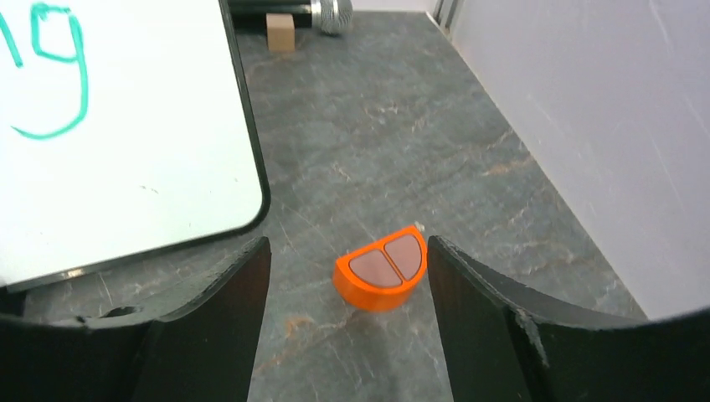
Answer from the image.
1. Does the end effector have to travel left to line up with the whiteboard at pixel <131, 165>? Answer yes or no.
Yes
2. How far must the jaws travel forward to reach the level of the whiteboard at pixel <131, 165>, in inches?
Approximately 2.8 inches
